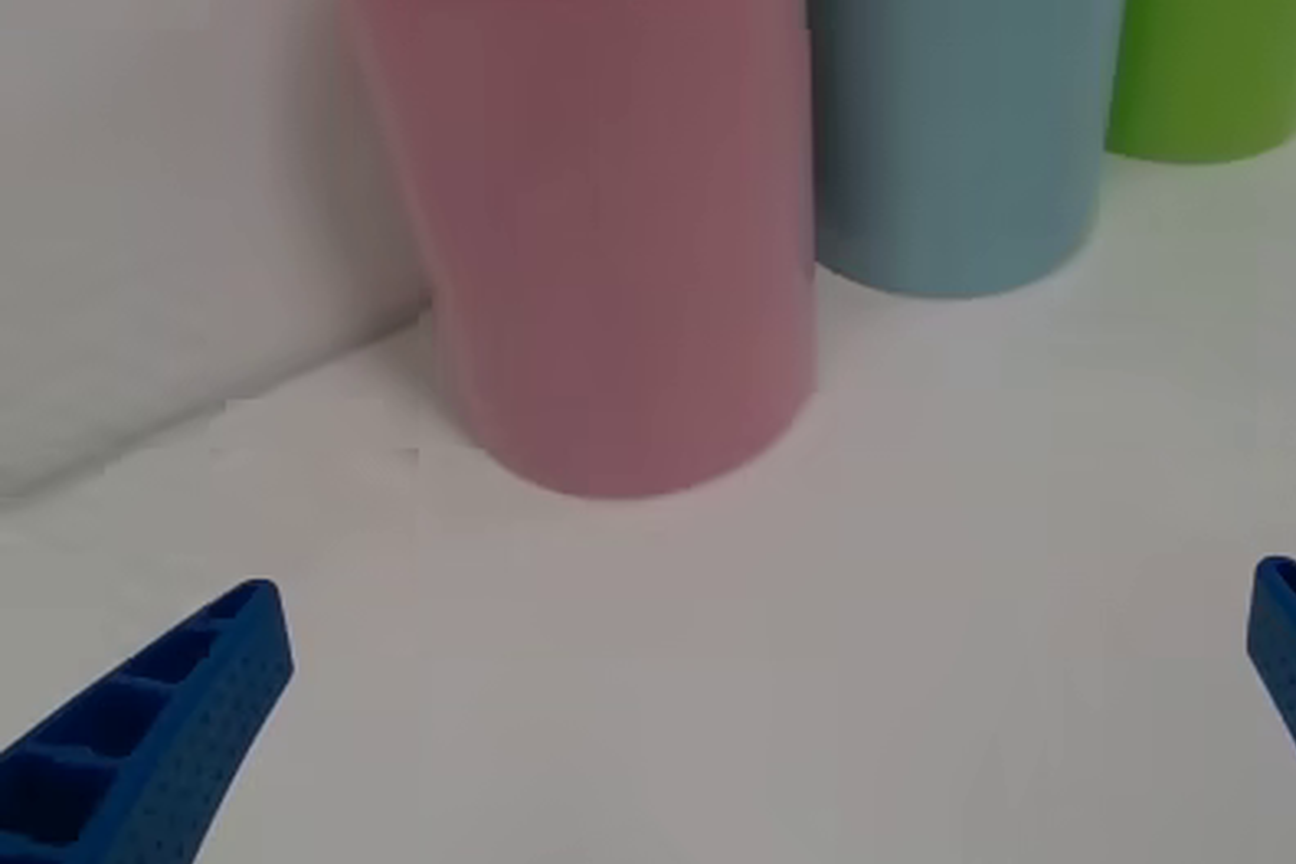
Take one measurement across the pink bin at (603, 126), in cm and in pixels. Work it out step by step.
True span ≈ 14.5 cm
Opposite edges: (390, 145), (809, 139)
Span in the image = √((809 − 390)² + (145 − 139)²) = 419 px
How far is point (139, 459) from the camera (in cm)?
52.7
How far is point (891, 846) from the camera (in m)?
0.371
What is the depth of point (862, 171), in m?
0.551
